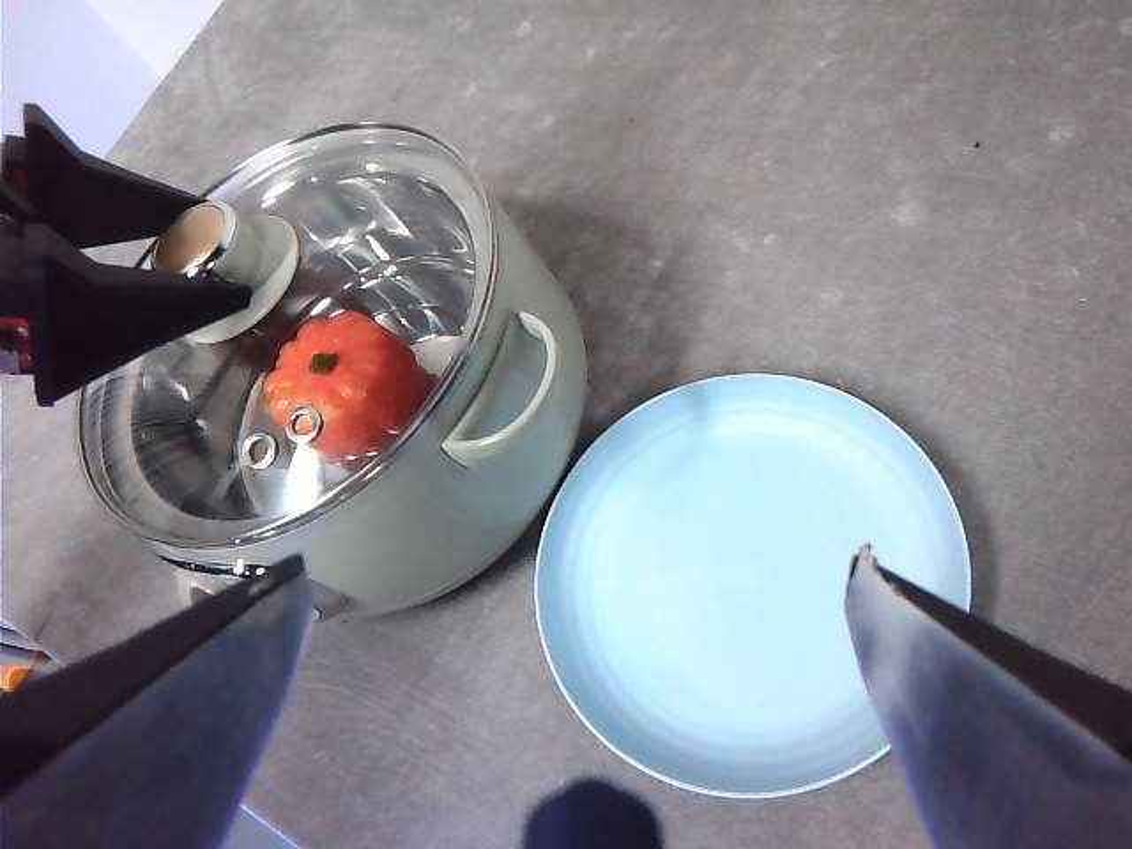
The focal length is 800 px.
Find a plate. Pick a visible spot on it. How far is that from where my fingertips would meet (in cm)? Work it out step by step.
Where the fingertips would meet: pixel (579, 575), depth ≈ 13.4 cm
Plate: pixel (754, 584), depth ≈ 38.5 cm
Ahead = object depth − fingertip depth = 38.5 − 13.4 = 25.1 cm
Right of the fingertips ≈ 8.4 cm
Down from the fingertips ≈ 5.3 cm
Total distance = √(ahead² + right² + down²) = √(25.1² + 8.4² + 5.3²) = 27.0 cm
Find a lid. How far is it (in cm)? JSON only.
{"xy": [381, 211], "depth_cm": 45.4}
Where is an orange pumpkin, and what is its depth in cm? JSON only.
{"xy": [345, 381], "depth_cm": 40.0}
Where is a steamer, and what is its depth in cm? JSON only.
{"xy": [476, 513], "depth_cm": 38.0}
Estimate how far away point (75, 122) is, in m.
1.41
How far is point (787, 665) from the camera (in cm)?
36.2
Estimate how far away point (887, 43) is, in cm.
50.4
